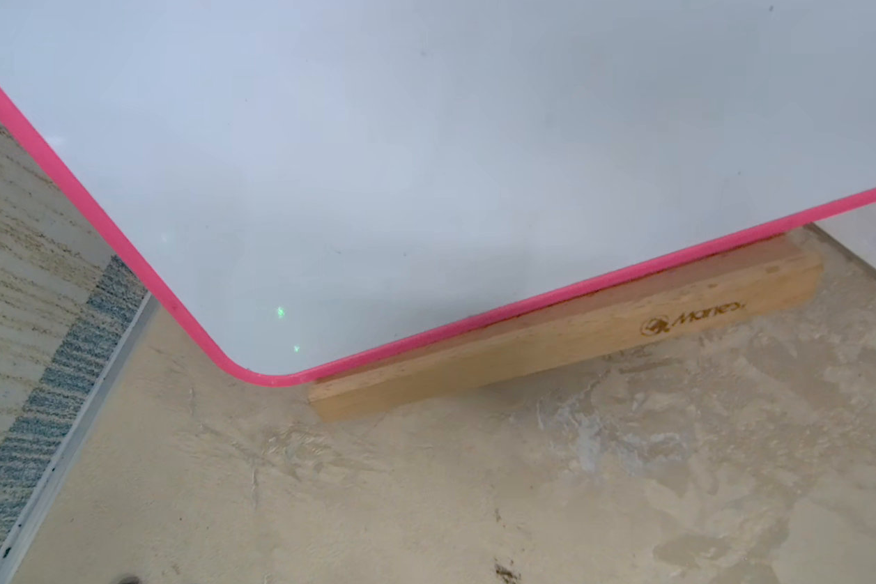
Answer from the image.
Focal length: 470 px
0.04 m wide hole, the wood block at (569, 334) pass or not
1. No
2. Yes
2. Yes
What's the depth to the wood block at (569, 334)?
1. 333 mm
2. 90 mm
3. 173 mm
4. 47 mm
3. 173 mm
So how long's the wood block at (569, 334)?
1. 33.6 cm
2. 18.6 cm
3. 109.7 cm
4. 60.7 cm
2. 18.6 cm
